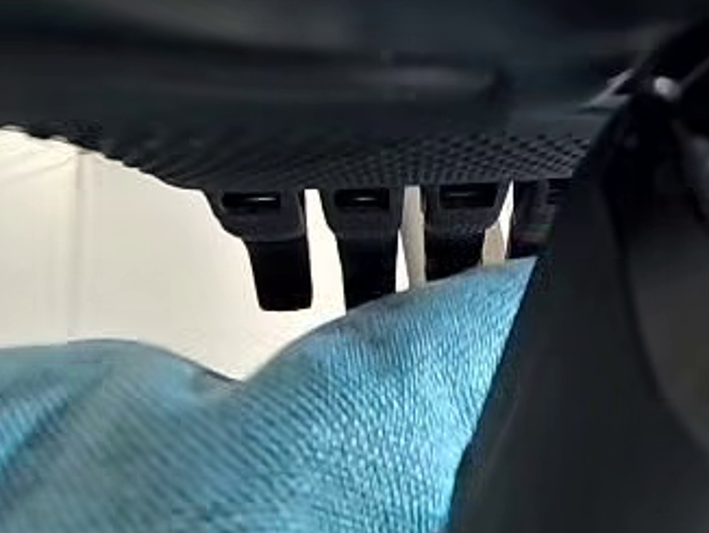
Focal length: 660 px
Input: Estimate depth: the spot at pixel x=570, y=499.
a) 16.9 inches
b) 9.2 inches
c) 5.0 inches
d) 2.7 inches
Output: d)
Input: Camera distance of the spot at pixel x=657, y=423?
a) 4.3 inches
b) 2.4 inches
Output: b)
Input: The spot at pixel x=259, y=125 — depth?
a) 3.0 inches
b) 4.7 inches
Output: a)
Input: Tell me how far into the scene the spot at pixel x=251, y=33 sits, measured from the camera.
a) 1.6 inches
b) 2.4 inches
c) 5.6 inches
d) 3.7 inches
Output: b)
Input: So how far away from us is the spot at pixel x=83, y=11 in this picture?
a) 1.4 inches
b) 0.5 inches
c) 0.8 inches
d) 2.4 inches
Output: d)
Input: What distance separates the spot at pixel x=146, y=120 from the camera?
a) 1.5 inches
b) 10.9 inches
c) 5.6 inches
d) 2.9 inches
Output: d)
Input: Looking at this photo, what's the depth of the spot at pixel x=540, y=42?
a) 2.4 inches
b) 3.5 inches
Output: a)
